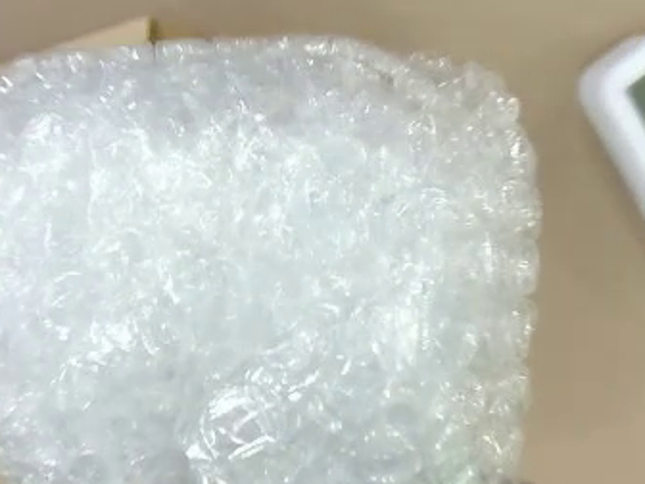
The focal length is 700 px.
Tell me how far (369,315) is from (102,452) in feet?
0.141

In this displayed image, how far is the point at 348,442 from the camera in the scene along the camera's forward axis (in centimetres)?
9.3

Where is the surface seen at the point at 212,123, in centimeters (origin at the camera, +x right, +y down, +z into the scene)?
(-1.3, -1.5, 8.4)

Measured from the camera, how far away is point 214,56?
0.092 m

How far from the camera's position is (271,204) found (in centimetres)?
8.5

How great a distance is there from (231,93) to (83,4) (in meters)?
0.374

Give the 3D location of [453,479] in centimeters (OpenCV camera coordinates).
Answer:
(2.0, 3.4, 9.7)

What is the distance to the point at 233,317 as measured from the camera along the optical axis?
8.7 cm

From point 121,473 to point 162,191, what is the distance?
4.3 centimetres

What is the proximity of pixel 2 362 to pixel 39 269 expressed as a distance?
0.016 meters

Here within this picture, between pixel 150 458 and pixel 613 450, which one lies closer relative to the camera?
pixel 150 458

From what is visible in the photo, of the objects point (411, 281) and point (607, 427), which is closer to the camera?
point (411, 281)

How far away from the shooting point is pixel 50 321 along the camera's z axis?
0.290 feet

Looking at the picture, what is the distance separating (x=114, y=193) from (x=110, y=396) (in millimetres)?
28

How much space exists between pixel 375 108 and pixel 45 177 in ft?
0.144

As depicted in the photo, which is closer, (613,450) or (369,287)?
(369,287)

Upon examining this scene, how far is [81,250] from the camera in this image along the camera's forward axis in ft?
0.281

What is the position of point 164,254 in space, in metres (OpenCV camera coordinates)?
(-0.020, 0.002, 0.085)

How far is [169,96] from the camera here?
8.6 centimetres

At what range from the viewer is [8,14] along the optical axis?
1.341 feet

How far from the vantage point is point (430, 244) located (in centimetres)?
9.0
